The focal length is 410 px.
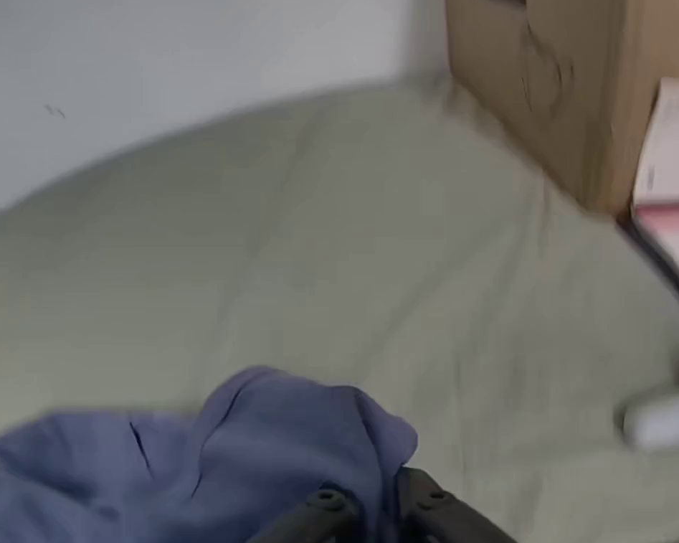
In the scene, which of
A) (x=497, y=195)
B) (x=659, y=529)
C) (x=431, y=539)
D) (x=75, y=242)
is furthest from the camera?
(x=75, y=242)

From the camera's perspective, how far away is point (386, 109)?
27.70 inches

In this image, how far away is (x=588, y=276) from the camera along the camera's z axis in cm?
33.4

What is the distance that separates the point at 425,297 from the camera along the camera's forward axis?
355 mm

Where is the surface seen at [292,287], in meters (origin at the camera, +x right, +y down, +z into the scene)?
(-0.046, 0.015, 0.398)

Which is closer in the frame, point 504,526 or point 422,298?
point 504,526

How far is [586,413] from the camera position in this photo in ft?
0.800

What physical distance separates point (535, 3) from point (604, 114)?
18.5 cm

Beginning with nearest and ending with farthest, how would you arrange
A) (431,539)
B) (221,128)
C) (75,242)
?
(431,539)
(75,242)
(221,128)

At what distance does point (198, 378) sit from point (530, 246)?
0.339 metres

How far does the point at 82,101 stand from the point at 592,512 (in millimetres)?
1127

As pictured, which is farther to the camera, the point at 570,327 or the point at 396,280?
the point at 396,280

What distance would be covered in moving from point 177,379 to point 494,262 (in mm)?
314

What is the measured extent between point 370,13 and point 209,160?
45.3 centimetres

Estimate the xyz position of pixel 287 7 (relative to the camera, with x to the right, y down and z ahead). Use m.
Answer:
(-0.115, -0.545, 0.732)

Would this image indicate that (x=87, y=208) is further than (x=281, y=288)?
Yes

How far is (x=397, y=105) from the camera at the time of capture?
71.1cm

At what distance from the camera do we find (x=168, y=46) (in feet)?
2.470

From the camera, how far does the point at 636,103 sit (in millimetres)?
303

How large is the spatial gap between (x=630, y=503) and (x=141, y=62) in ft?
3.443

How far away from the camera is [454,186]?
476 millimetres

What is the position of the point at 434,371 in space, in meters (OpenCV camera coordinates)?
(0.072, 0.076, 0.297)

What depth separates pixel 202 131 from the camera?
32.86 inches
